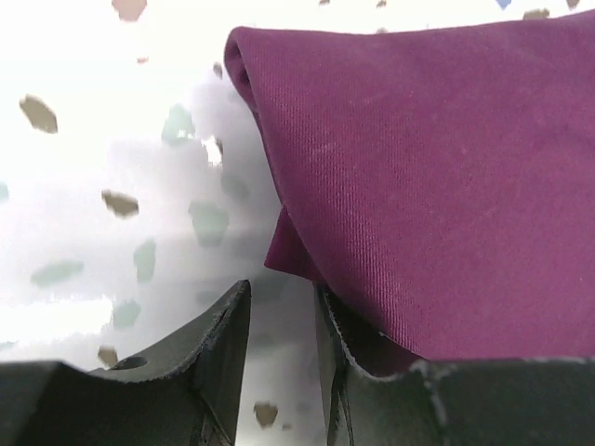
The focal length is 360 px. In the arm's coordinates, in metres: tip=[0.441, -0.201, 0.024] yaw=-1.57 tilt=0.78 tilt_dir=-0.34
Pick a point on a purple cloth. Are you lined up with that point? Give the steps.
Purple cloth: pixel (430, 153)
Going straight down, the gripper lands at: (277, 279)
Error right in the picture: about 0.041 m
Error up in the picture: about 0.052 m
Picture right, in the arm's axes = (cos(yaw), sin(yaw)) = (cos(-1.57), sin(-1.57)) = (0.001, -1.000)
Picture up, in the arm's axes = (-sin(yaw), cos(yaw)) = (1.000, 0.001)
Move = error right * picture right + error up * picture up = 0.041 * (0.001, -1.000) + 0.052 * (1.000, 0.001) = (0.052, -0.041) m
Goal = tip + move = (0.441, -0.201) + (0.052, -0.041) = (0.493, -0.242) m
Length of the move = sqrt(0.052^2 + (-0.041)^2) = 0.066 m
Lined up (within 0.02 m)? 0.066 >= 0.02, so no
